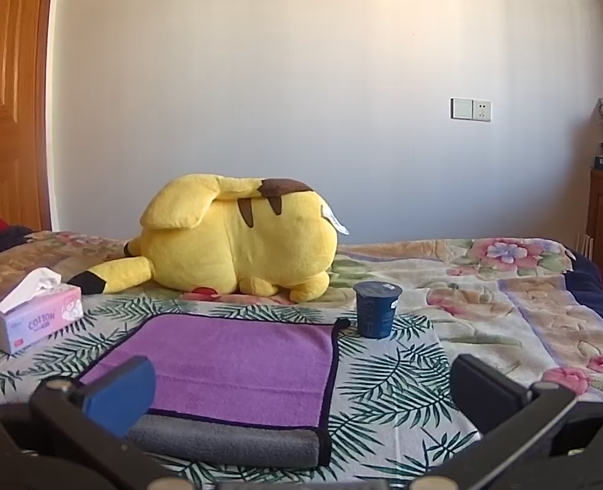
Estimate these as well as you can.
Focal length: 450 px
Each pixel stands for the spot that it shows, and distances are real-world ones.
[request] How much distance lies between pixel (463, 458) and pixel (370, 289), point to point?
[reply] 549 mm
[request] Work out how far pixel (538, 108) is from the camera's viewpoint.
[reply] 1592 mm
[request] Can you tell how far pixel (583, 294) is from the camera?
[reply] 793 mm
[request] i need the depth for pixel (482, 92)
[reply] 1616 mm
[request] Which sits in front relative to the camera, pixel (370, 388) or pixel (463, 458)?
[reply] pixel (463, 458)
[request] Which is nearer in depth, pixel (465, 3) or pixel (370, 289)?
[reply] pixel (370, 289)
